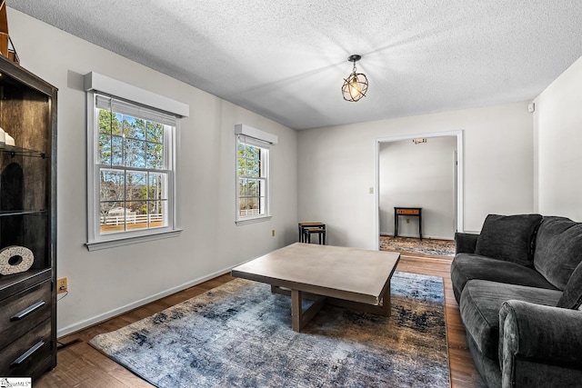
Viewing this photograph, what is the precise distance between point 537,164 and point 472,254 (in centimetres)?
200

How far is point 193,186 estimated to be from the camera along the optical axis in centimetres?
309

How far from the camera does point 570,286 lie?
1.23 meters

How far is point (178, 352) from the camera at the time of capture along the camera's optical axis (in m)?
1.78

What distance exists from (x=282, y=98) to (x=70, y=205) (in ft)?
8.45

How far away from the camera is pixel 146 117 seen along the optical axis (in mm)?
2578

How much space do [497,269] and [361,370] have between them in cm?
139

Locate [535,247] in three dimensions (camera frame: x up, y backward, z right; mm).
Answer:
(-457, -2229, 2080)

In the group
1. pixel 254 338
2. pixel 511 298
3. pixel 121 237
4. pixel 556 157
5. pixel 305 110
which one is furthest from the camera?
pixel 305 110

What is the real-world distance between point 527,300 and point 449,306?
44.4 inches

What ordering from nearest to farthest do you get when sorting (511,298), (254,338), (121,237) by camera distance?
(511,298) → (254,338) → (121,237)

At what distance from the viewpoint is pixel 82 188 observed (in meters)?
2.12

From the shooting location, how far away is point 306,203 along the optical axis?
526 centimetres

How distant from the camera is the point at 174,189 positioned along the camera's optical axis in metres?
2.85

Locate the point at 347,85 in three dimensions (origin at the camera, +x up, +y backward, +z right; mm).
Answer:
(977, -2361, 513)

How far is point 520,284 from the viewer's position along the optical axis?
5.98 feet

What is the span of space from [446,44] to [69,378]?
358 centimetres

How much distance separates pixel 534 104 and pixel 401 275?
2914mm

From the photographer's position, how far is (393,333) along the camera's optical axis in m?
2.01

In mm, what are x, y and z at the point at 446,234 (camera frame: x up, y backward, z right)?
(-955, -6102, 3617)

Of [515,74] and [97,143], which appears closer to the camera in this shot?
[97,143]

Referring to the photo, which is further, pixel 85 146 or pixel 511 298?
pixel 85 146

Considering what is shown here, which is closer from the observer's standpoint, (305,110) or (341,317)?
(341,317)
